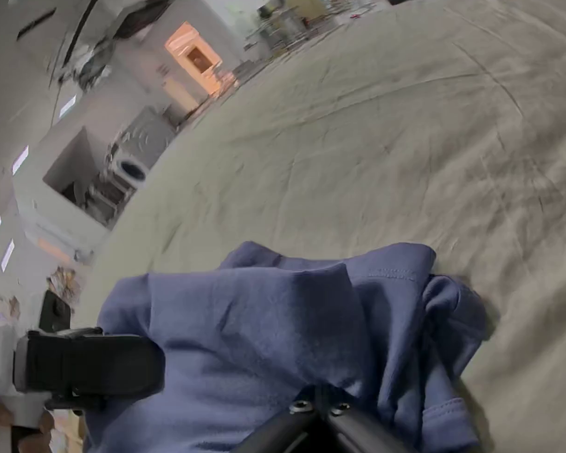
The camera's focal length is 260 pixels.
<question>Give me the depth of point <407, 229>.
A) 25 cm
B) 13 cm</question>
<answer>B)</answer>
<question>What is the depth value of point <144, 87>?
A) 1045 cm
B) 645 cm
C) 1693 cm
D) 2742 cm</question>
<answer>B)</answer>
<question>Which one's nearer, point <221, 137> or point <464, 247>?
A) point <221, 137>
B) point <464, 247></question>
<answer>B)</answer>
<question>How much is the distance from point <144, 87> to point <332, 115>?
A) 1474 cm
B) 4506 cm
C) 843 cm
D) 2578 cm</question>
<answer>C)</answer>
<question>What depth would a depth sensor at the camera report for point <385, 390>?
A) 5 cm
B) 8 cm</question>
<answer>B)</answer>
